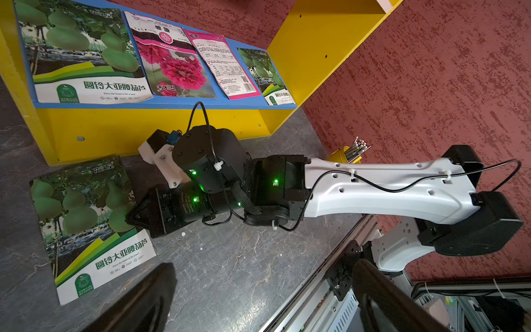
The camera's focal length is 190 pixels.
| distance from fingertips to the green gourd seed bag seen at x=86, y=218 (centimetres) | 33.6 |
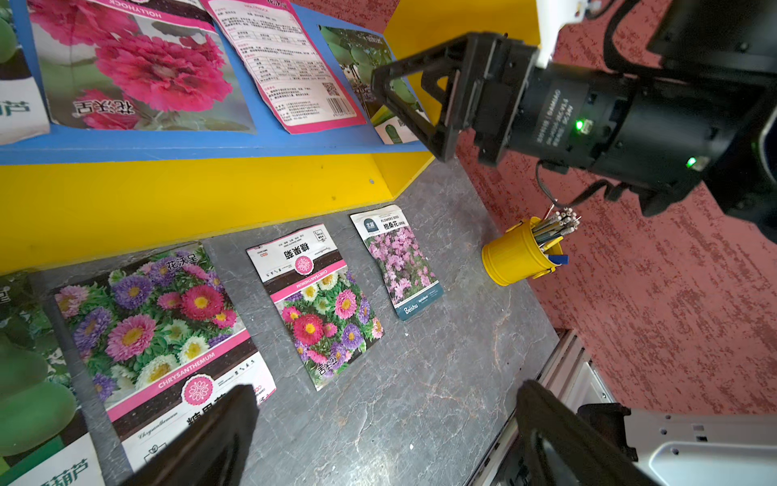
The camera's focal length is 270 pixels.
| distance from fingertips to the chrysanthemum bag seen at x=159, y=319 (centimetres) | 26.5 |
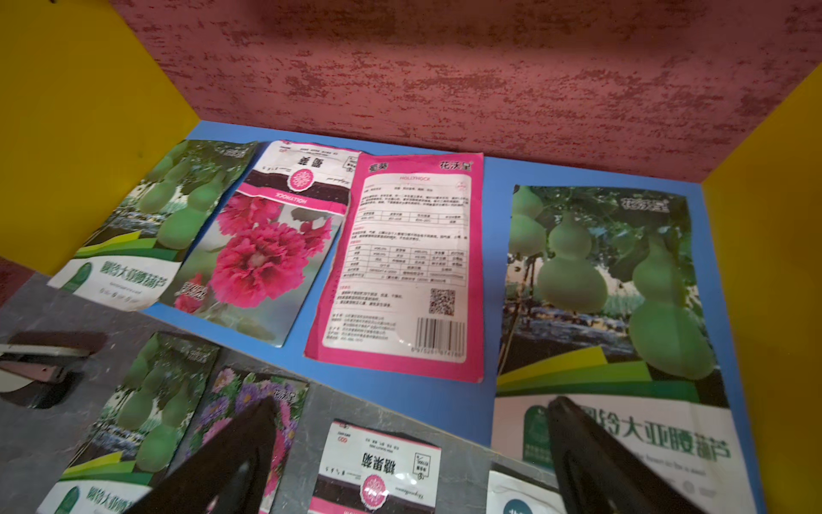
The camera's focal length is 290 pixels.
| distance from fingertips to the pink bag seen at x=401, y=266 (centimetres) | 11.8 |
